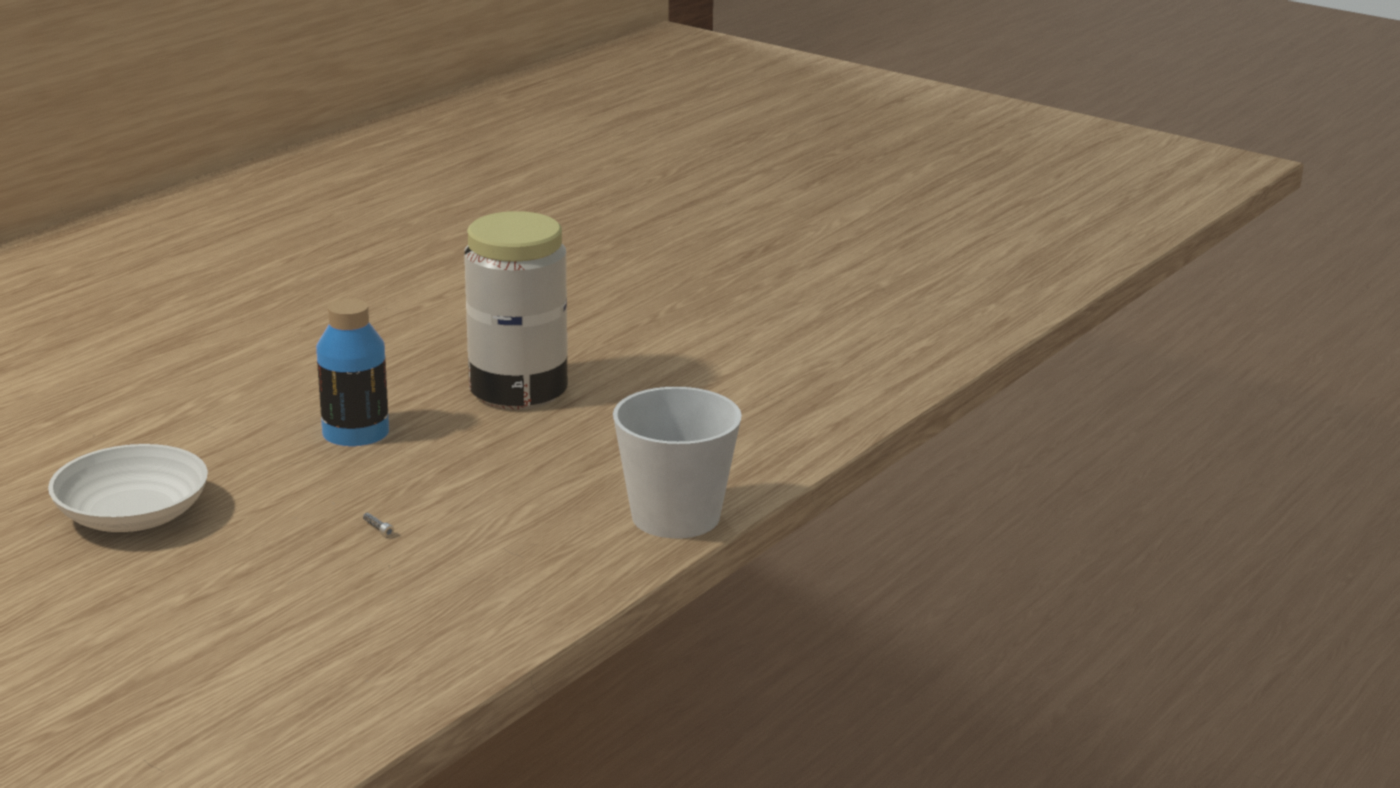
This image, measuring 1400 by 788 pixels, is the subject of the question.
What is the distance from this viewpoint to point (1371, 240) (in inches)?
158.93

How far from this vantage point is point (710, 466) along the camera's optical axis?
1.430 m

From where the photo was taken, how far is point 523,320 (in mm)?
1599

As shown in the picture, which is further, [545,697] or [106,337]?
[106,337]

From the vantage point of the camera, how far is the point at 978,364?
173.1 centimetres

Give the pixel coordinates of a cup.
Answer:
(676, 471)

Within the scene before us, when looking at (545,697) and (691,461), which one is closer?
(545,697)

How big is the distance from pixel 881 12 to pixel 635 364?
3934 mm

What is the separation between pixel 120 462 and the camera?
4.946 ft

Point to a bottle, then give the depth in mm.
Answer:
(352, 377), 1551 mm

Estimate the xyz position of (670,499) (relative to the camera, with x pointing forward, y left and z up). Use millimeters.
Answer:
(1437, 21, -74)

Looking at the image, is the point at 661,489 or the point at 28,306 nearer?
the point at 661,489

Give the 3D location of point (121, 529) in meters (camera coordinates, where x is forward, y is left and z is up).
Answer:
(1.429, 0.401, -0.094)

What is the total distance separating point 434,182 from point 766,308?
1.491 ft

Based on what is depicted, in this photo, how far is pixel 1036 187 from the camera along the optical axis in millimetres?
2126

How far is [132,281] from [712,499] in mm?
686

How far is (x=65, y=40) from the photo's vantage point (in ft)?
6.351

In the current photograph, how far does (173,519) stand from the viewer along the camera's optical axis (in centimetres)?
146.9

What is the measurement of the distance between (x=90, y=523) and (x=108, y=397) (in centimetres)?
24.3
